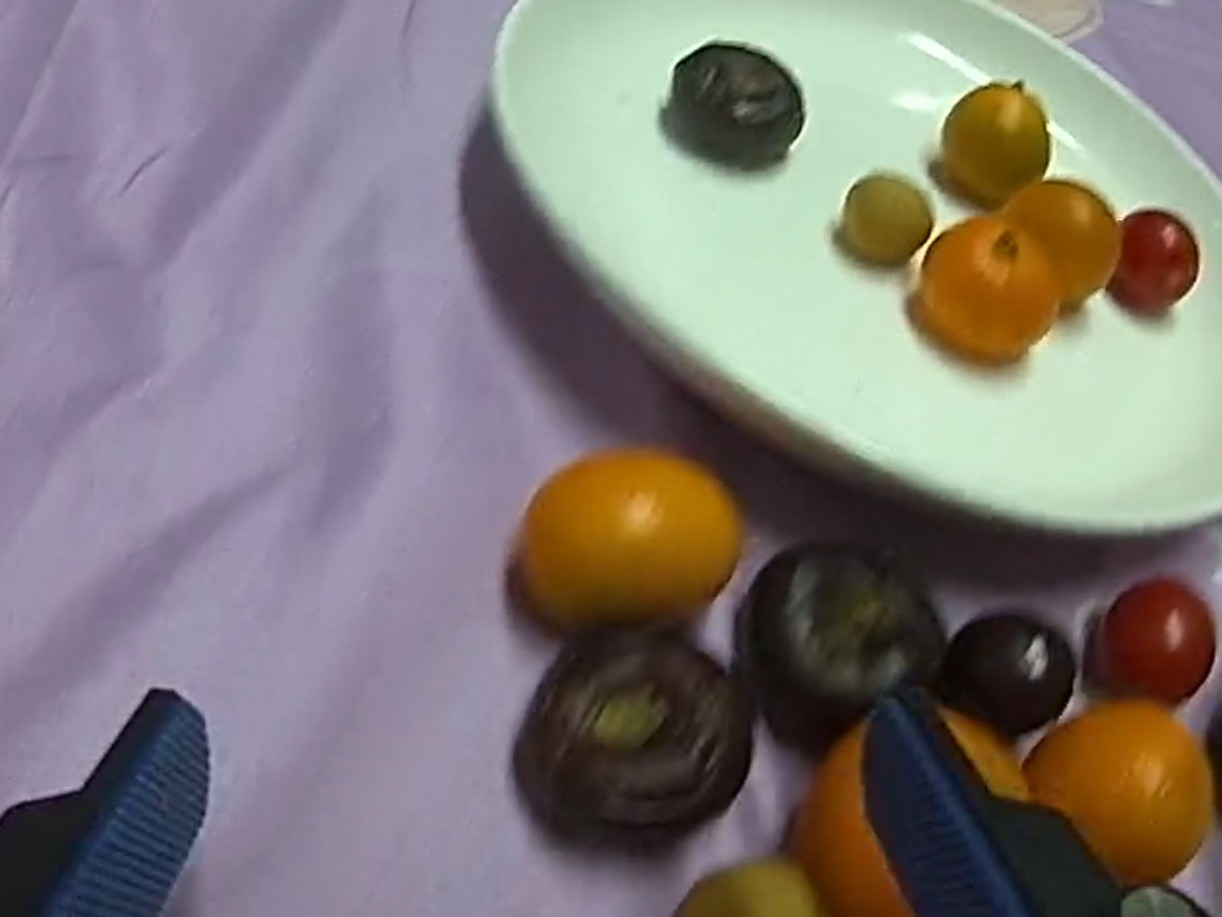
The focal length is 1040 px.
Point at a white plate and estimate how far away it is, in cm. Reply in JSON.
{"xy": [1127, 424], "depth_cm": 25.5}
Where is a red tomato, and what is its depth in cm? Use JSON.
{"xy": [1156, 263], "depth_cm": 27.3}
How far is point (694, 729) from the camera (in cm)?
16.9
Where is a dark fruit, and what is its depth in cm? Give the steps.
Position in the image: (638, 738)
Edge pixels: (517, 735), (753, 735)
Size in pixels = 753 - 517 = 236 px
Actual size ≈ 4.0 cm
Distance = focal length × actual size / size in pixels = 1040 × 4.0 / 236 = 17.6 cm
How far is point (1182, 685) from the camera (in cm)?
18.9
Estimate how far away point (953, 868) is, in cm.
8.9
